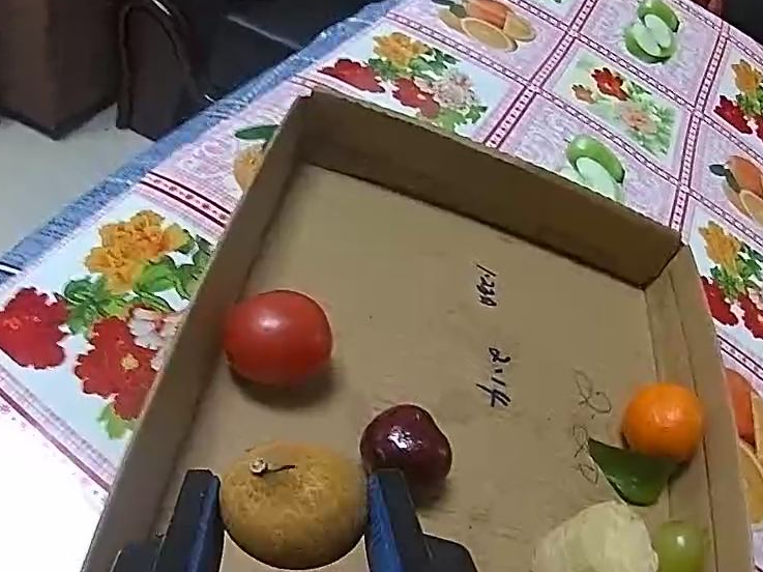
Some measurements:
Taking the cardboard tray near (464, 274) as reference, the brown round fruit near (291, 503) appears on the left side in the photo.
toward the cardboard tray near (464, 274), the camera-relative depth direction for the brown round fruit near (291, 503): farther
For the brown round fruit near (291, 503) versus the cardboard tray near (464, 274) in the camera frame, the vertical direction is down.
